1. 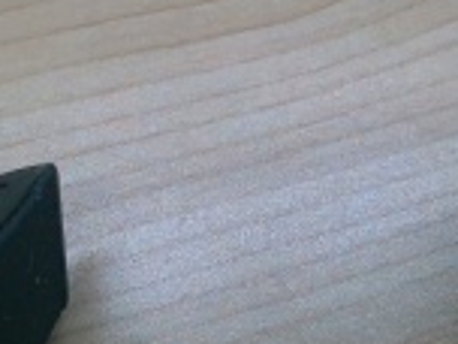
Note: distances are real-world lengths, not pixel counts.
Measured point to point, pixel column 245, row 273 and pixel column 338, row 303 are 0.6 inches apart.
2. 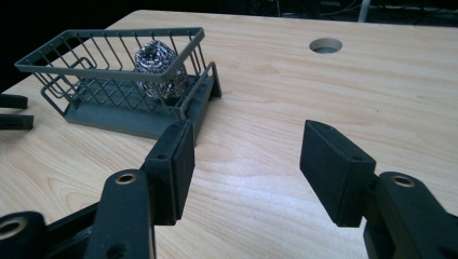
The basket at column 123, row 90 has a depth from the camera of 13.0 inches.
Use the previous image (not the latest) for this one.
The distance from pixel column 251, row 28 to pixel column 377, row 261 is 2.1 inches.
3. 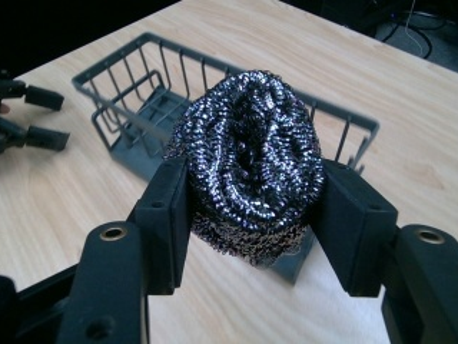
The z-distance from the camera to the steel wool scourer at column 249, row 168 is 3.9 inches.
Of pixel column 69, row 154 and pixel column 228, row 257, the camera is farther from pixel column 69, row 154.
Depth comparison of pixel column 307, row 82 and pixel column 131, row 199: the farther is pixel column 307, row 82.
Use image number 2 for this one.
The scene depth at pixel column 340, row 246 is 7.4 inches.
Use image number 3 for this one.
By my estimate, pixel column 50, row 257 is 10.9 inches from the camera.
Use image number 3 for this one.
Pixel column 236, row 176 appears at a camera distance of 3.7 inches.
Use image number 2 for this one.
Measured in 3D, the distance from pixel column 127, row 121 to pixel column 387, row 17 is 75.5 inches.
